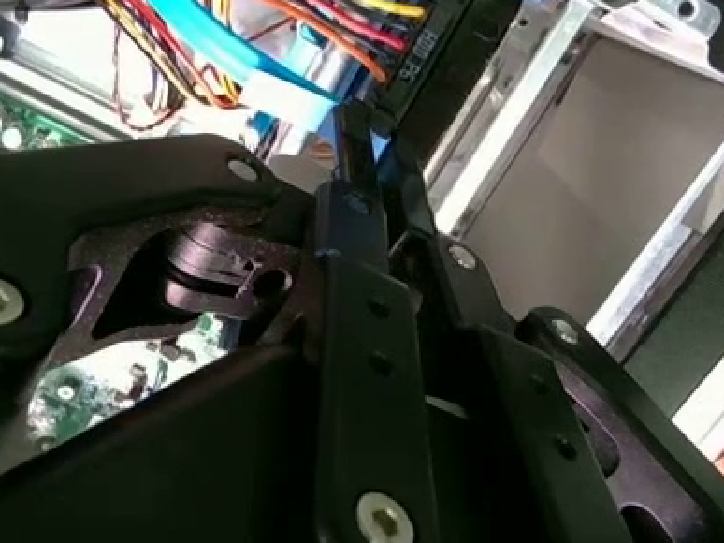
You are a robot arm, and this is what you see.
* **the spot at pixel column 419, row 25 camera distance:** 14.6 centimetres
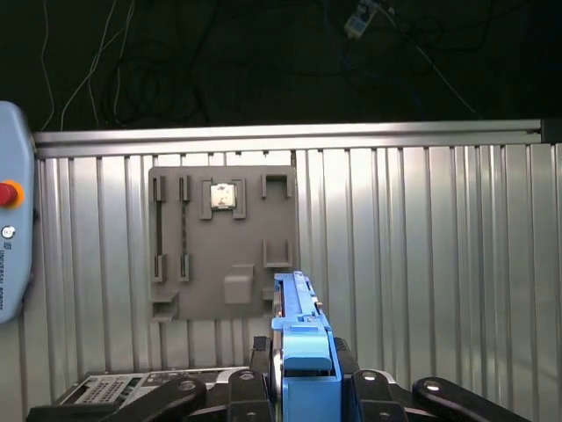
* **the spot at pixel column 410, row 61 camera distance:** 135.7 centimetres
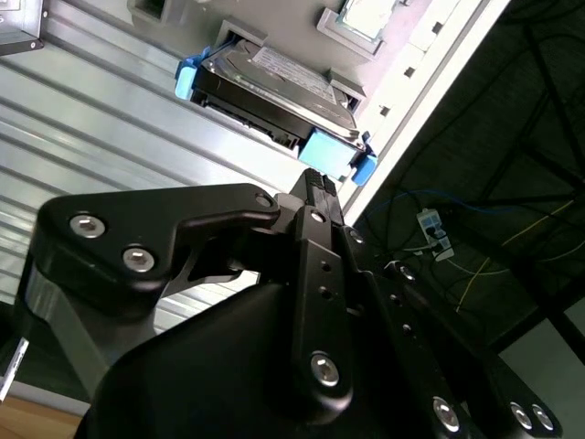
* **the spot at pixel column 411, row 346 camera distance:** 8.1 centimetres
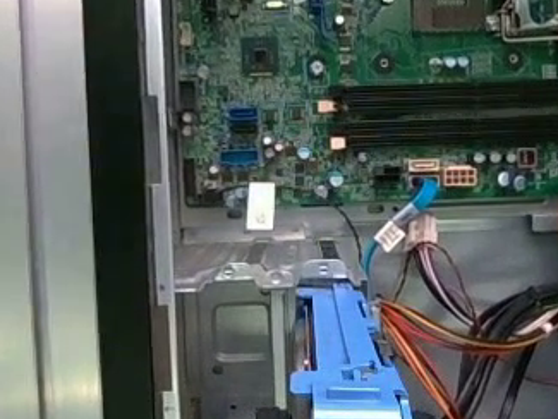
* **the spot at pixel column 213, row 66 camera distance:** 39.4 centimetres
